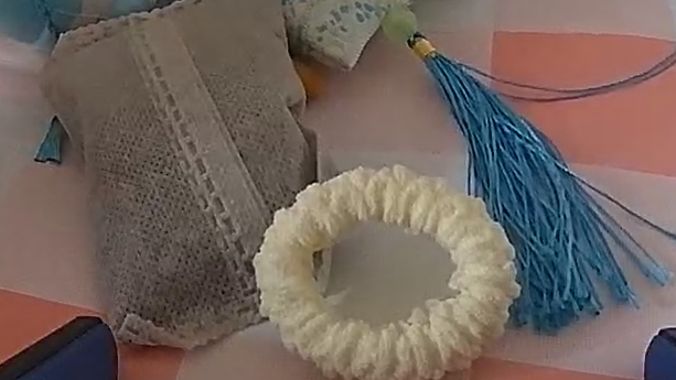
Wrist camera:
If x were measured leftward from the right edge, which of the grey pouch and the image centre would have the higher x, the object or the centre? Format: JSON

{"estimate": "the object"}

After mirroring the image horizontally, which of the two has the smaller x coordinate, the blue tassel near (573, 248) or the grey pouch? Format: JSON

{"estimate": "the blue tassel"}

If the blue tassel slid sideways at a constant speed, which way, right or left, would get it out of the photo sooner? Format: JSON

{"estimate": "right"}

